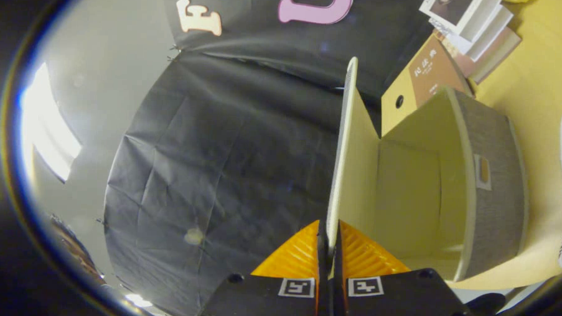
the spot at x=478, y=216 distance from lens: 110mm
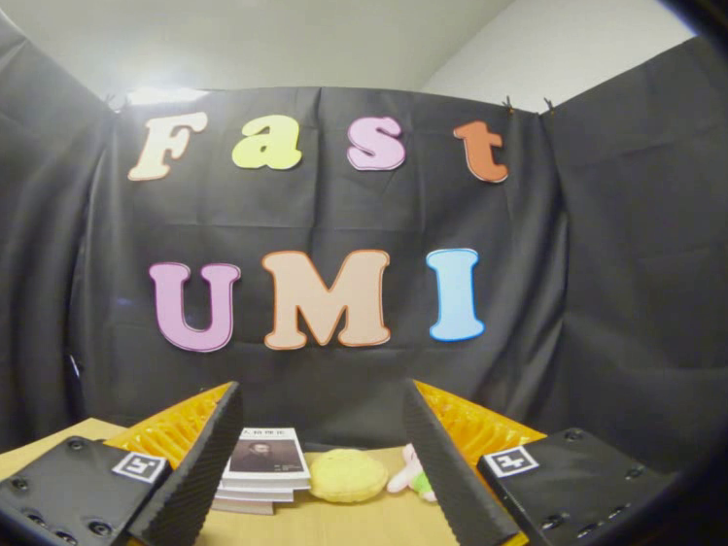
the spot at x=306, y=262 distance from lens: 958mm
